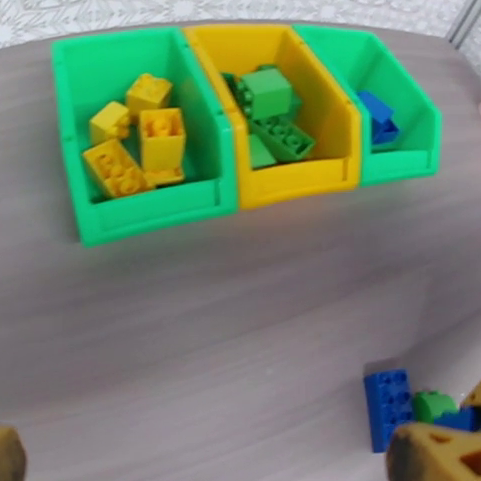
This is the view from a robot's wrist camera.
Query: Suppose the blue lego at x=468, y=418 and the small blue plastic brick at x=387, y=389 swapped spots. In the image, which side of the small blue plastic brick at x=387, y=389 would the blue lego at x=468, y=418 then be on: left or right?
Result: Left.
Query: Which side of the small blue plastic brick at x=387, y=389, right or left in the camera view, faces away from the blue lego at x=468, y=418?
Result: Left.
